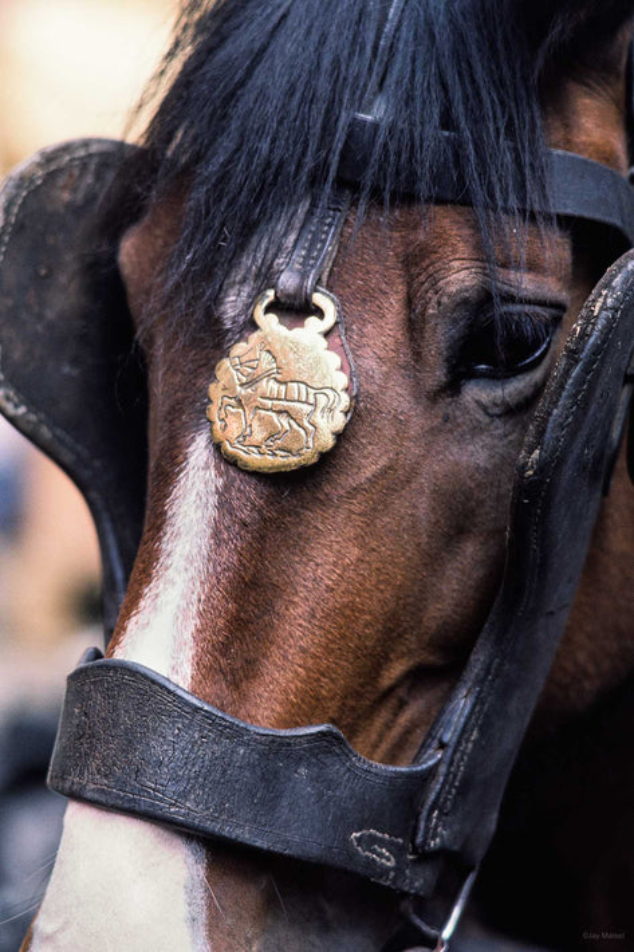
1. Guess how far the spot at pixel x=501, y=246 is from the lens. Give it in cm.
66.1
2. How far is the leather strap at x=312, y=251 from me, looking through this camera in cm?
65.1
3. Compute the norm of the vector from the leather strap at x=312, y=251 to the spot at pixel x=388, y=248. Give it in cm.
3.5
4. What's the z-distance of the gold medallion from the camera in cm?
62.7
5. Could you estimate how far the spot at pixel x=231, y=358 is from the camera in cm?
64.4
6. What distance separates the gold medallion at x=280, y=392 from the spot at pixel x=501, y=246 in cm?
12.6
